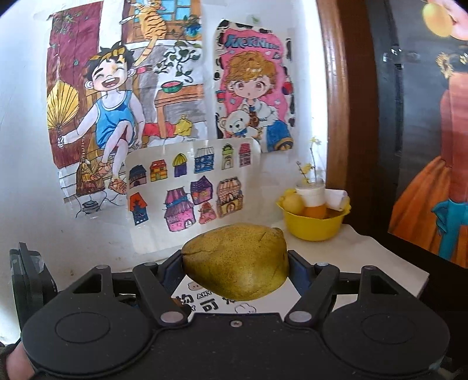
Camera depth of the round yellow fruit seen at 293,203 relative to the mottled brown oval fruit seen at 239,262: farther.
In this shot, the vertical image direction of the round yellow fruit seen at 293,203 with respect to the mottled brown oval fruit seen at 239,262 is up.
